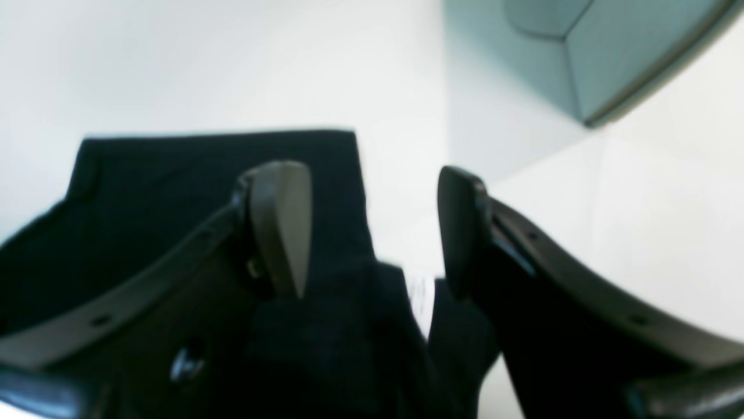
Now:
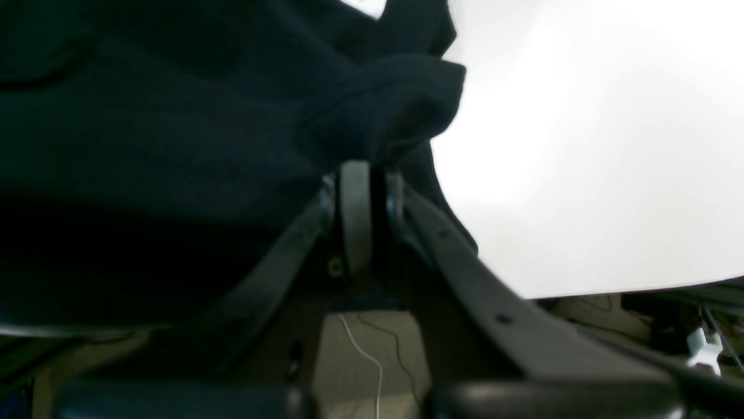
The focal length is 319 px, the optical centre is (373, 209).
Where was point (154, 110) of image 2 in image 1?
out of view
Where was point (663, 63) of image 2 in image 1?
[739, 324]
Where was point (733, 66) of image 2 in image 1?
out of view
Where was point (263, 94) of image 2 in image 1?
out of view
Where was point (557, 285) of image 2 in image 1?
out of view
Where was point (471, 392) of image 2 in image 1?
on the gripper
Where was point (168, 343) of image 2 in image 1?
on the gripper
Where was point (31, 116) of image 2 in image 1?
out of view
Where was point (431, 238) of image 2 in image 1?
on the gripper
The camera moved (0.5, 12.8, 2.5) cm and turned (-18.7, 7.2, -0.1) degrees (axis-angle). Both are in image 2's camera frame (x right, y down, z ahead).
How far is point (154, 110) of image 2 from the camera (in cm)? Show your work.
Match in image 1: out of view, so can't triangulate
Depth ≈ 15.3 cm
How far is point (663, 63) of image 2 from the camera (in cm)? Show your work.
Match in image 1: (739, 324)
Lens distortion: too large to triangulate
Depth ≈ 26.9 cm
